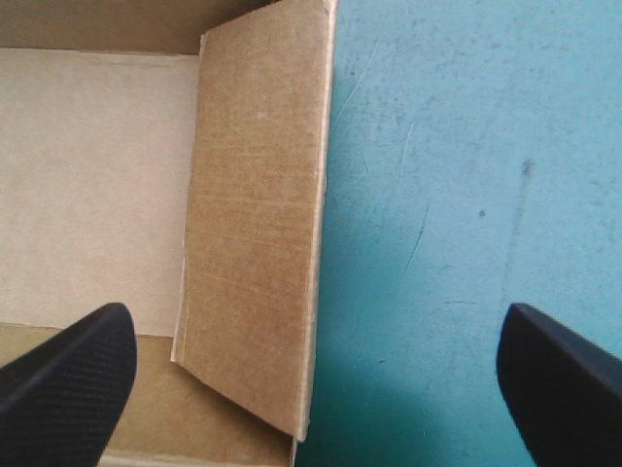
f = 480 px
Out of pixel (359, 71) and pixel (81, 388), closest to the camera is pixel (81, 388).
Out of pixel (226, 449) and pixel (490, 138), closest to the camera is pixel (226, 449).
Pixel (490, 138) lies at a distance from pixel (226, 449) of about 22.1 centimeters.
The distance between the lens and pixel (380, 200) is 29.4 centimeters.
